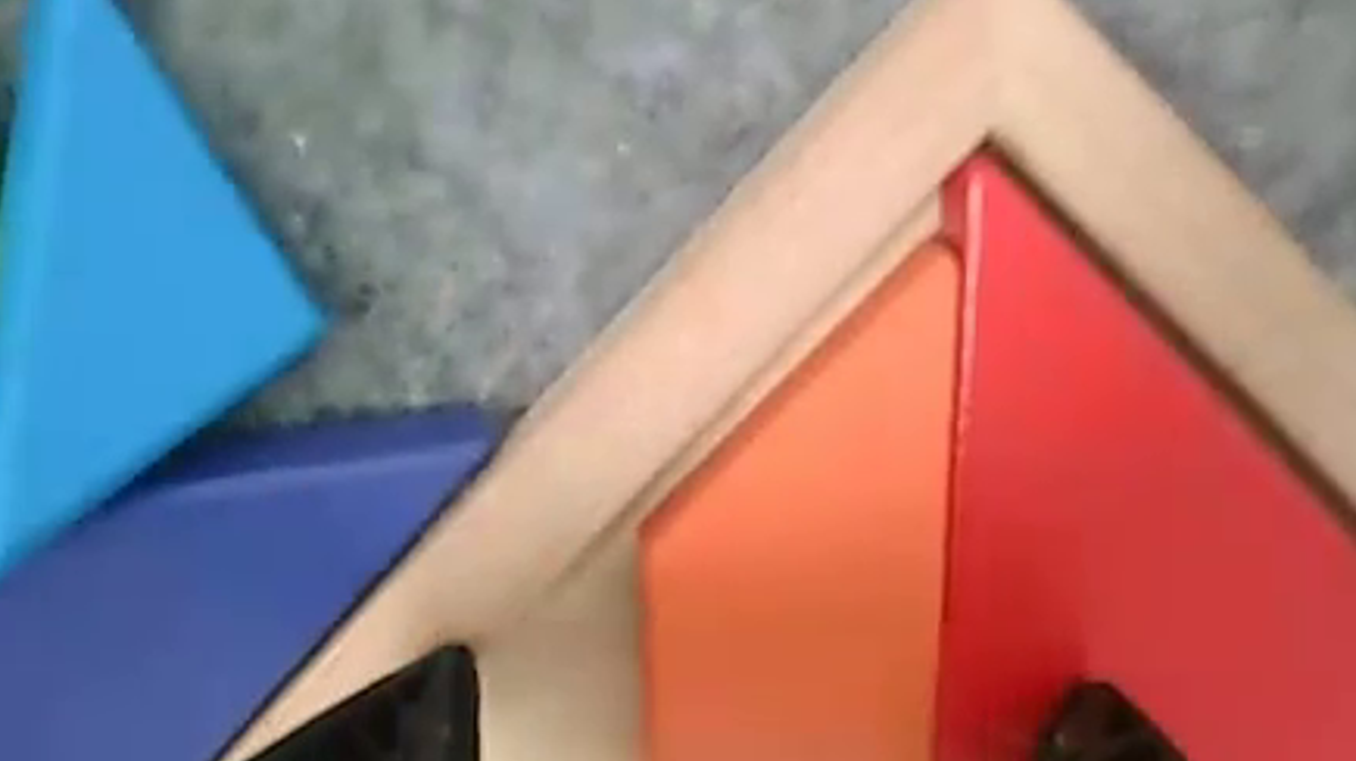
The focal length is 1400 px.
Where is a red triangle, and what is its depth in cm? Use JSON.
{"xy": [1195, 566], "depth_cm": 12.4}
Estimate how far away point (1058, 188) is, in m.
0.11
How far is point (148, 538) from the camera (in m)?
0.12
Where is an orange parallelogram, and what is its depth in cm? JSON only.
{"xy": [787, 628], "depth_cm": 12.6}
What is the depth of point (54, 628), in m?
0.12
